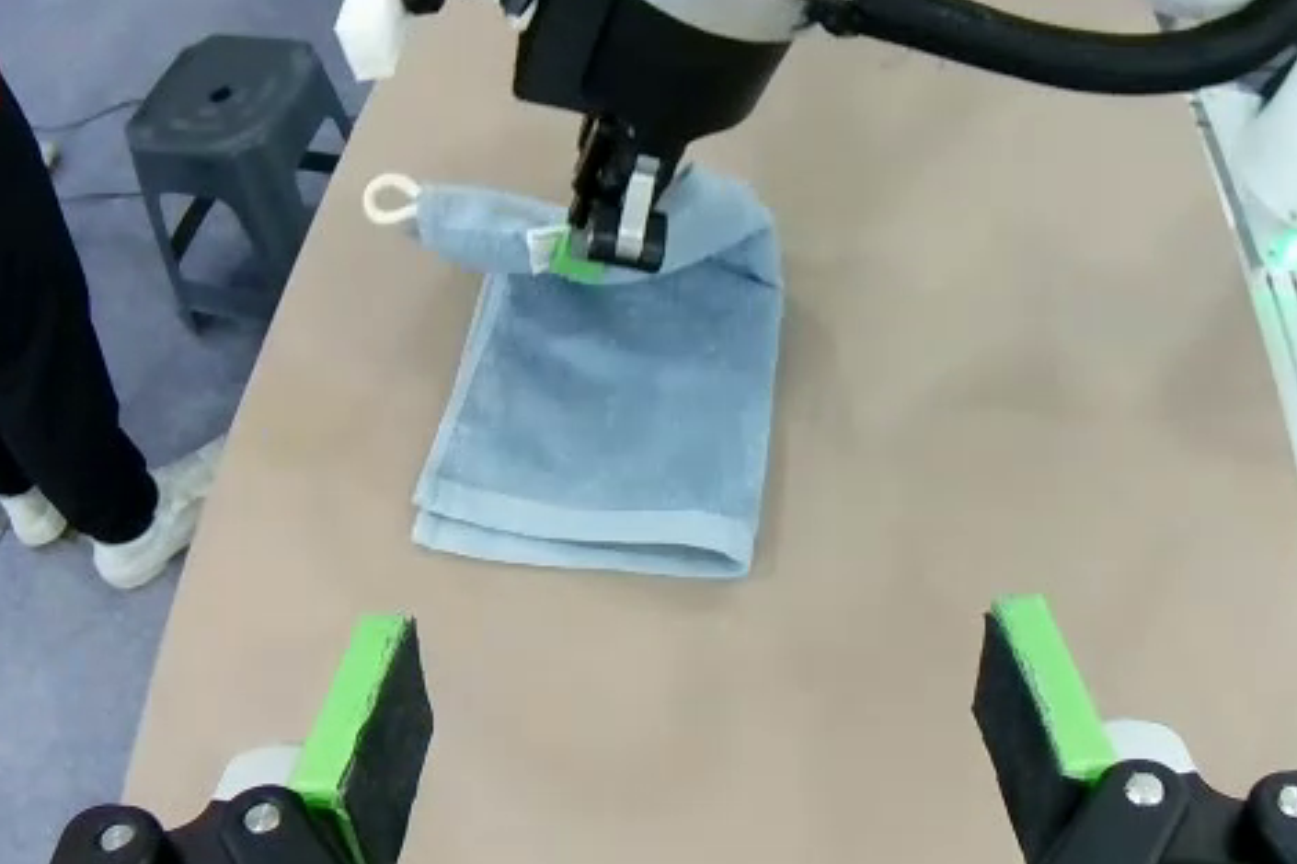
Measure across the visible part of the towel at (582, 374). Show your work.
True size ≈ 16.8 cm
Edge pixels: (460, 376), (775, 373)
Size in pixels = √((775 − 460)² + (376 − 373)²) = 315 px
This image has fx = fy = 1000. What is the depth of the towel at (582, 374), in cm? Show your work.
Depth = focal length × true size ÷ size in pixels = 1000 × 16.8 ÷ 315 = 53.3 cm
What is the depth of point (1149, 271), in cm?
59.1
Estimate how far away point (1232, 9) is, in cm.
26.7
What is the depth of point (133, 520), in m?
1.236
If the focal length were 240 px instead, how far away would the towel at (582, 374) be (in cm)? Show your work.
Depth = focal length × true size ÷ size in pixels = 240 × 16.8 ÷ 315 = 12.8 cm
